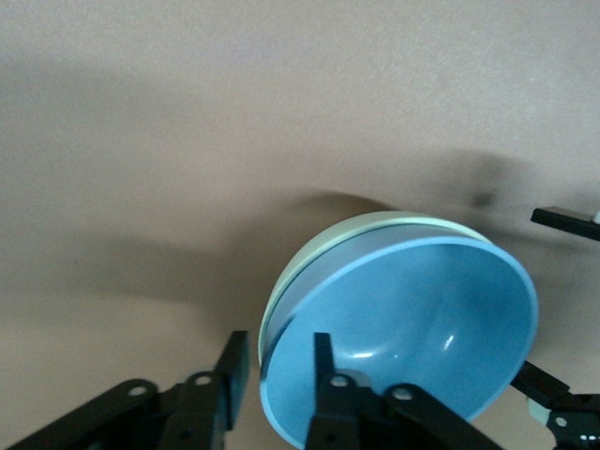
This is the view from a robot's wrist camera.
Query: Estimate the distance from the camera to point 341,317. Roughly is fine. Spell it out.
Result: nine inches
Query: How far off is point 531,249 from whoever took this picture? Roughly is fine. Spell it out.
Result: nine inches
Query: Checking: how far is point 240,87 from my camera right now? Roughly is fine. Spell it out.
Result: seven inches
Query: How far do you reckon point 428,188 is from point 219,406? Roughly is fine. Spell it out.
Result: six inches
Query: Is it point 219,406 or point 351,19 that's farther from the camera?
Result: point 351,19
